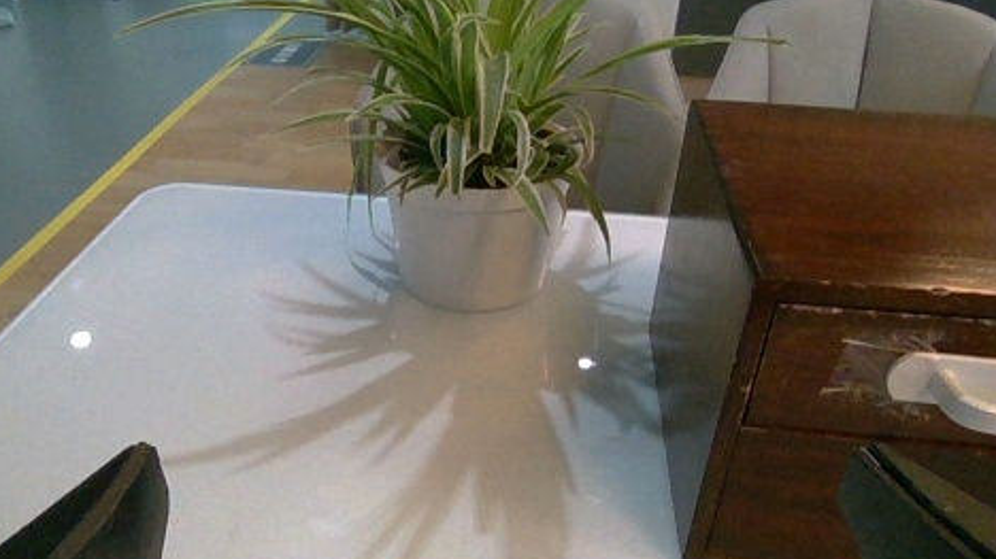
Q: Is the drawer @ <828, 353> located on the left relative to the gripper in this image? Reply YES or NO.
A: NO.
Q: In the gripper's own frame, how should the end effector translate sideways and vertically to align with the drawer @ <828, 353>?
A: It's 7.5 in to the right and 6.5 in down in the gripper's frame.
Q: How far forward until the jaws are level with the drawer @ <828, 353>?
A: 10.4 in along the approach axis.
